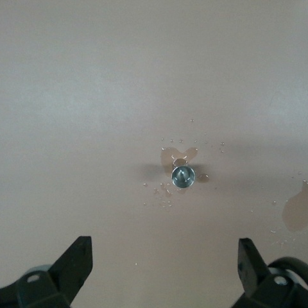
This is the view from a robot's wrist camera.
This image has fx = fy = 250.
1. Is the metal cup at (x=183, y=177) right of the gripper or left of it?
Relative to the end effector, the metal cup at (x=183, y=177) falls on the right.
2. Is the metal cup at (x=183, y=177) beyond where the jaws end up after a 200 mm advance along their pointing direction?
Yes.
